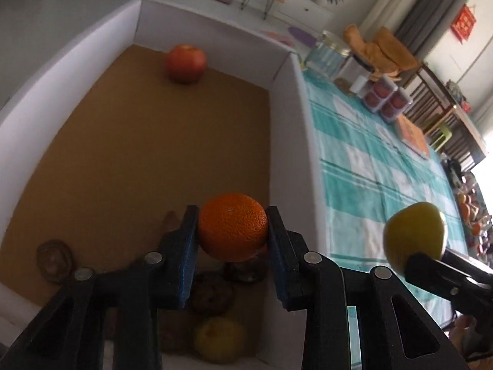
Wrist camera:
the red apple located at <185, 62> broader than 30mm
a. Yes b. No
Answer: a.
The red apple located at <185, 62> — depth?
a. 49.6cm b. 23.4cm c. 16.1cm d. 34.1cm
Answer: d.
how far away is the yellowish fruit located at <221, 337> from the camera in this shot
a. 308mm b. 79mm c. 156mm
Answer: c.
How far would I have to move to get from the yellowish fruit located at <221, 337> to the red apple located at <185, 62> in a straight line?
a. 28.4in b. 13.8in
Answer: b.
